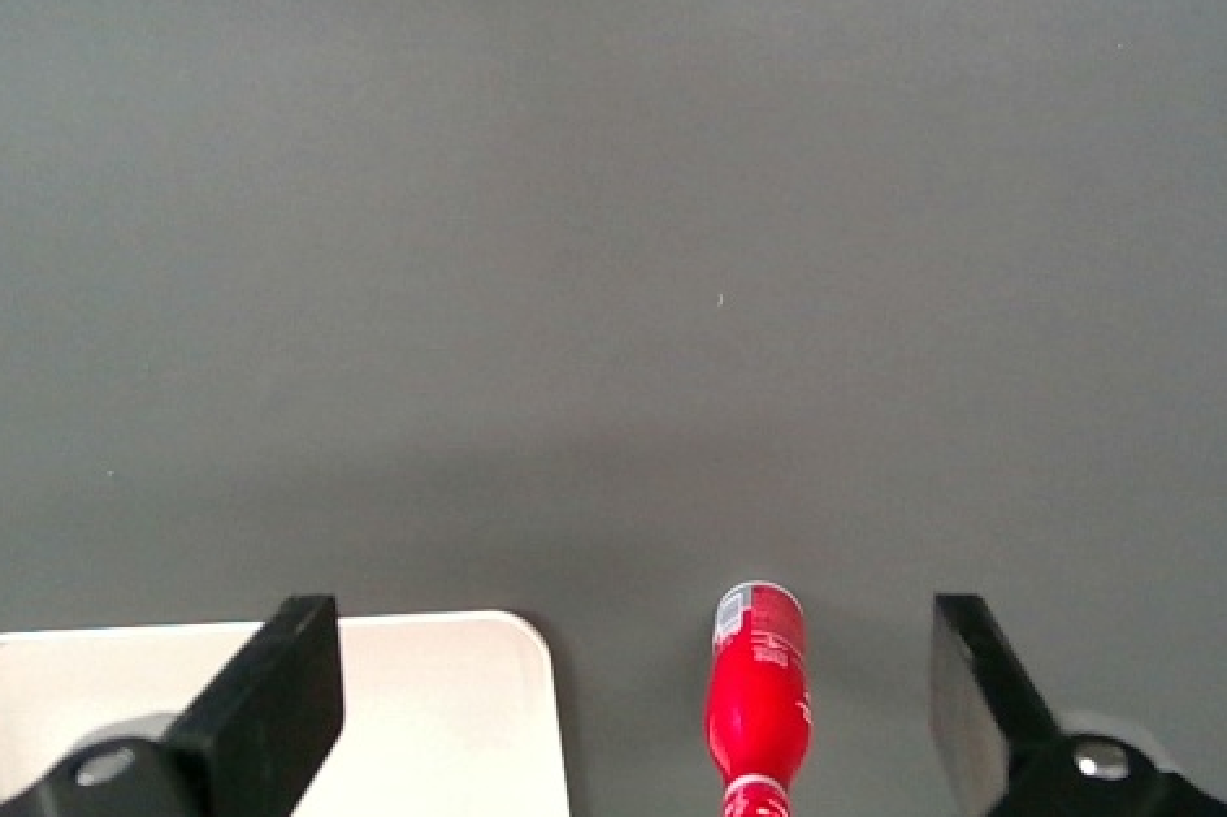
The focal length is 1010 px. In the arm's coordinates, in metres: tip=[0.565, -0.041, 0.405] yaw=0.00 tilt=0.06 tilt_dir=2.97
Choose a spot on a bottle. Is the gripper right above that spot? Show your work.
Bottle: pixel (760, 690)
Going straight down, the gripper lands at: (718, 276)
Error right in the image ≈ 0.021 m
Error up in the image ≈ -0.187 m
Image right, in the arm's axes = (cos(yaw), sin(yaw)) = (cos(0.00), sin(0.00)) = (1.000, 0.000)
Image up, in the arm's axes = (-sin(yaw), cos(yaw)) = (0.000, 1.000)
Move = error right × image right + error up × image up = 0.021 × (1.000, 0.000) + (-0.187) × (0.000, 1.000) = (0.021, -0.187) m
New position = tip + move = (0.565, -0.041) + (0.021, -0.187) = (0.586, -0.228) m
Length of the move = √(0.021² + (-0.187)²) = 0.188 m
Lined up (within 0.02 m)? 0.188 ≥ 0.02, so no
